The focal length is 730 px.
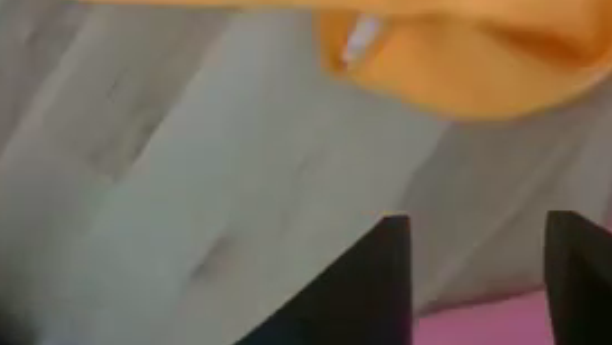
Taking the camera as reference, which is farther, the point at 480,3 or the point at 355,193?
the point at 355,193

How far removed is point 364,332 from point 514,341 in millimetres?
242

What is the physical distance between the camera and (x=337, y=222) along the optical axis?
0.296m

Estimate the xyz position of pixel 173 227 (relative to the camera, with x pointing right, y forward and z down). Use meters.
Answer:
(-0.052, 0.306, 0.022)

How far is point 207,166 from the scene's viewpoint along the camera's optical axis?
29.5cm

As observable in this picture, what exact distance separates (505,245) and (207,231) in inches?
4.76

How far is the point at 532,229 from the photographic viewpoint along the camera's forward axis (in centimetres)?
28.5

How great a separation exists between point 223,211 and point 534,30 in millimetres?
142

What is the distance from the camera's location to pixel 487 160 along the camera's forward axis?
27.9 cm

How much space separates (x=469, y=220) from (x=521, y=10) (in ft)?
0.283

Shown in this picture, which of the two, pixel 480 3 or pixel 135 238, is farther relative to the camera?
pixel 135 238

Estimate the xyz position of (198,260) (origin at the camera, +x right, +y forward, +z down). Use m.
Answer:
(-0.042, 0.310, 0.036)

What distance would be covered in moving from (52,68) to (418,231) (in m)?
0.155

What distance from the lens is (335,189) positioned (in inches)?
11.46

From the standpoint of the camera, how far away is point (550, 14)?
253mm

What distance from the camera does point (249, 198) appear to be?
0.297 metres

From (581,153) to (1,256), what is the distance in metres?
0.240

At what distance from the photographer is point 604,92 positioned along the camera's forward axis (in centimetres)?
26.3

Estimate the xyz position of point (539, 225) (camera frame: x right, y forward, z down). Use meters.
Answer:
(0.094, 0.284, 0.021)

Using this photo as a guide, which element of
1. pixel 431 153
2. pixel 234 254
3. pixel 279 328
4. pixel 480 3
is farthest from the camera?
pixel 234 254

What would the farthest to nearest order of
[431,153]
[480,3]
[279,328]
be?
[431,153] > [480,3] > [279,328]

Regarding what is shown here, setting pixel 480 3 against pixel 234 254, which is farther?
pixel 234 254

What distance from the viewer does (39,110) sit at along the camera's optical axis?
0.298m
